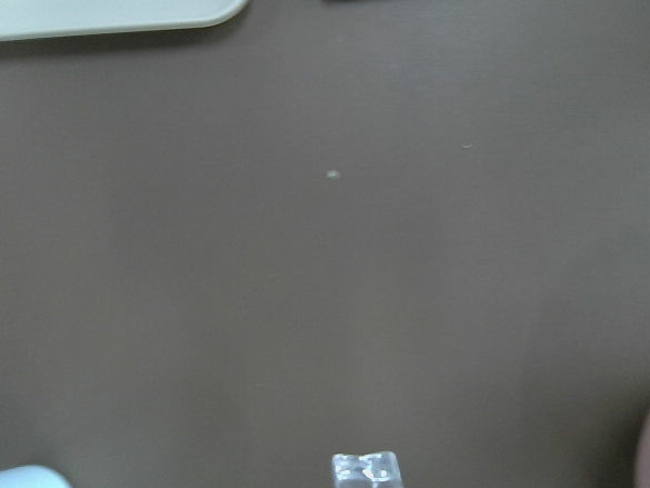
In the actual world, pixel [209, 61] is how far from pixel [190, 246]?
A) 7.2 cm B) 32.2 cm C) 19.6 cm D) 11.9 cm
D
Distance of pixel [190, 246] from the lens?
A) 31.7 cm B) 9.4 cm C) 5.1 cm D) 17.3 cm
A
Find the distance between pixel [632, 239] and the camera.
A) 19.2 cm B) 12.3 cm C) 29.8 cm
C
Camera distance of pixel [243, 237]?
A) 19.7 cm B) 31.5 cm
B
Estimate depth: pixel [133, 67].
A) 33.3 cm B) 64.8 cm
A
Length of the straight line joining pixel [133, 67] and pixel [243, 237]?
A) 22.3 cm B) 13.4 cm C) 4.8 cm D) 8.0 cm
B
